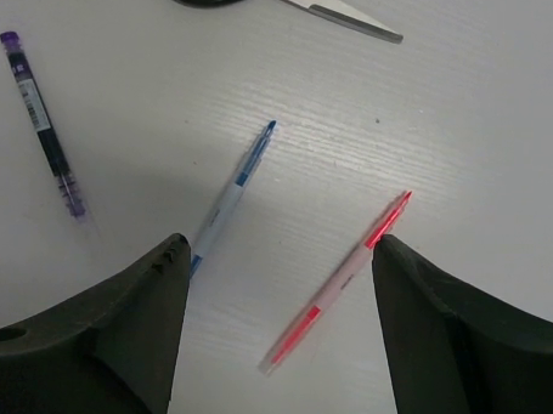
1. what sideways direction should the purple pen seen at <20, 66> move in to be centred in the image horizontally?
right
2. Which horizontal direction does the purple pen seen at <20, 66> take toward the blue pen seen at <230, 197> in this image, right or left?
right
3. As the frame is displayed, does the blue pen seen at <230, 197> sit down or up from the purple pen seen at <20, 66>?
down
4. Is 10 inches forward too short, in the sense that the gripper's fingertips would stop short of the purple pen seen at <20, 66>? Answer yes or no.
no
